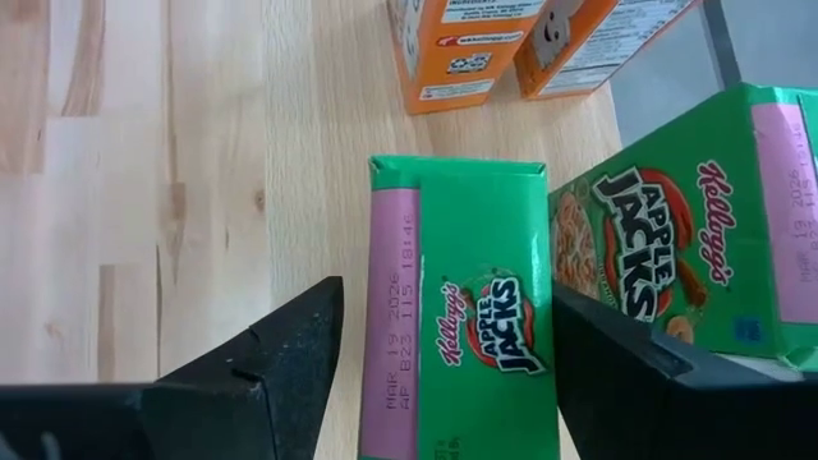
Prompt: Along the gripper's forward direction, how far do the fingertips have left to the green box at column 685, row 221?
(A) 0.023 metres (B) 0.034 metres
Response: A

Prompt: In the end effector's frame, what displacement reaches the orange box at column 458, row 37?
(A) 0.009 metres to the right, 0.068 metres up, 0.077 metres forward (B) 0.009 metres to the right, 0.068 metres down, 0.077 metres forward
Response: A

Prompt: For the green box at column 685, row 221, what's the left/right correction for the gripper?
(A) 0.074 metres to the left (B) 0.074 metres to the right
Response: B

